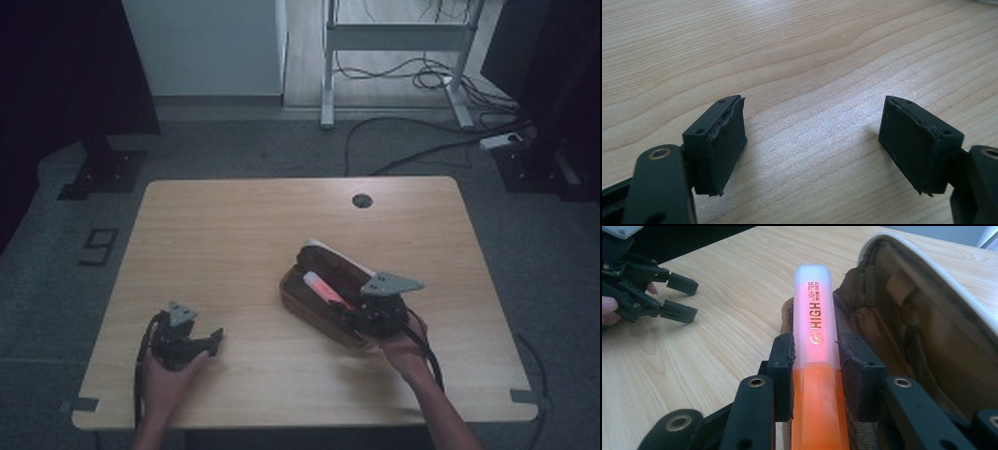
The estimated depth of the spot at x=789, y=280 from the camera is 33.7 centimeters.
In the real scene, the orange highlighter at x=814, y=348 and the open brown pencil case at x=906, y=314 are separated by 9.0 centimeters, point to point.
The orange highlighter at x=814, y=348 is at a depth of 9.6 centimeters.
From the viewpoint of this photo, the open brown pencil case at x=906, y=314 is 14.7 centimeters away.
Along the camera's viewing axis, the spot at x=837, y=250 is 39.5 centimeters out.
